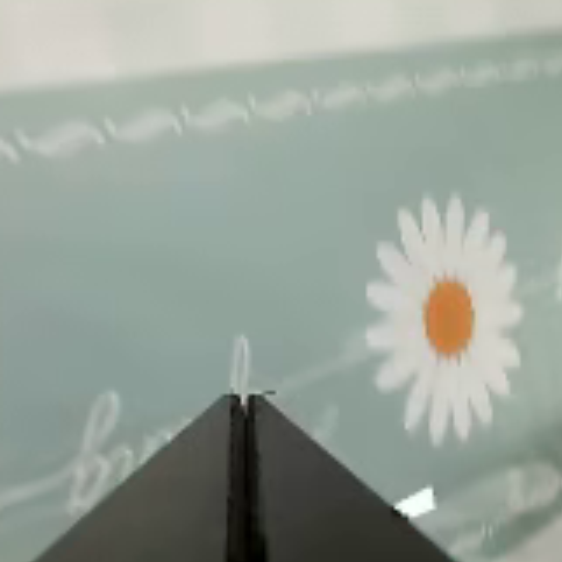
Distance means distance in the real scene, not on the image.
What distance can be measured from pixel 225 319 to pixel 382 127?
12.8 centimetres

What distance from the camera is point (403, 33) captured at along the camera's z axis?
16.25 inches

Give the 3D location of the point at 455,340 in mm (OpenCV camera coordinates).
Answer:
(89, 31, 433)

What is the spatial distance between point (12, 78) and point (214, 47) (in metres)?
0.09

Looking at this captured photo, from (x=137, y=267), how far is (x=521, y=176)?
0.24 metres

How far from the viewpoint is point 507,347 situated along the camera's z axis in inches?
18.05

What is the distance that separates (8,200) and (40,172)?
1.6 cm

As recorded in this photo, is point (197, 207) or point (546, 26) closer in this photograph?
point (197, 207)

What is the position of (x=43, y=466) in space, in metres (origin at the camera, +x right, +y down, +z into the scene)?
(-0.085, 0.066, 0.295)

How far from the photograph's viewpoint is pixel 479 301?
0.45 m

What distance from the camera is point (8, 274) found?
289 millimetres

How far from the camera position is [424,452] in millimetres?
416

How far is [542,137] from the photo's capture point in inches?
18.99

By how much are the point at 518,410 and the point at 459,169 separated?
0.14 metres

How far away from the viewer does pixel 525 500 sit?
465mm

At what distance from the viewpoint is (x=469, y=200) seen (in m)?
0.44

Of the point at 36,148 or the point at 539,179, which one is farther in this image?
the point at 539,179

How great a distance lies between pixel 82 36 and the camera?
307 mm

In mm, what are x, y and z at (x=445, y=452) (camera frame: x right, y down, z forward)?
(83, 87, 426)

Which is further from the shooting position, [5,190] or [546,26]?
[546,26]

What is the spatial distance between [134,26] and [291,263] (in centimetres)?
11.8
